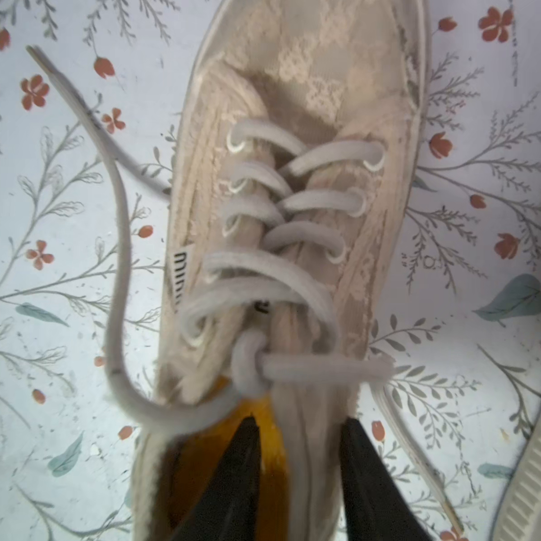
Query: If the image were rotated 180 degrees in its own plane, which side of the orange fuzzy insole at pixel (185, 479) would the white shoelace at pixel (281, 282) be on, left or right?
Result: left
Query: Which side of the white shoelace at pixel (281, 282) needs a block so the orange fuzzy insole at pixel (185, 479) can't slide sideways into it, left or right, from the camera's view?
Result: left
